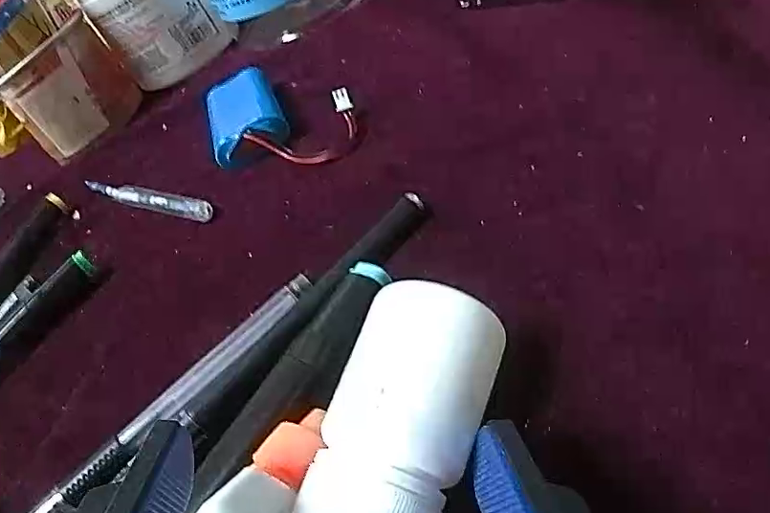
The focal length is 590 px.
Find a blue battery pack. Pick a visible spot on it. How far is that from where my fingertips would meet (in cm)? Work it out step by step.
Where the fingertips would meet: pixel (331, 447), depth ≈ 12.9 cm
Blue battery pack: pixel (239, 102), depth ≈ 27.5 cm
Forward = object depth - fingertip depth = 27.5 - 12.9 = 14.6 cm
Right of the fingertips ≈ -4.3 cm
Down from the fingertips ≈ -12.5 cm
Straight-line distance = √(forward² + right² + down²) = √(14.6² + (-4.3)² + (-12.5)²) = 19.7 cm
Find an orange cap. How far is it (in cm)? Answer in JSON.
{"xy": [287, 452], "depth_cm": 13.7}
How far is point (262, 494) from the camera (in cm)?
12.9
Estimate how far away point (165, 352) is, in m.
0.210
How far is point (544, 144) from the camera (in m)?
0.190
